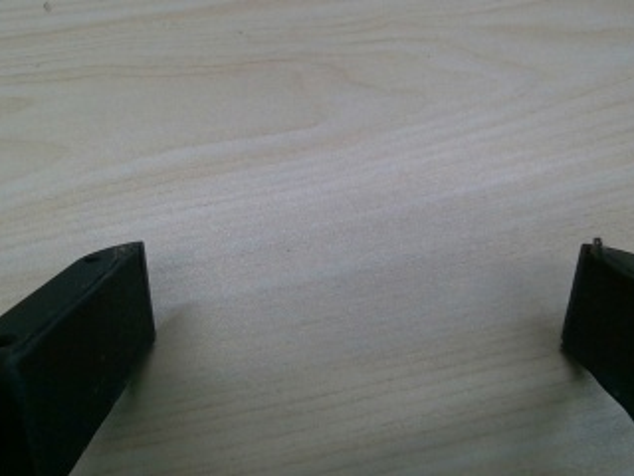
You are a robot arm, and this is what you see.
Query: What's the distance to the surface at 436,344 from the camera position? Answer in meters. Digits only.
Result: 0.099
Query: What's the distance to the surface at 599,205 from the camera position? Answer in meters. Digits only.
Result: 0.114
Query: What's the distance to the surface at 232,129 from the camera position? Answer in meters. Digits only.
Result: 0.128
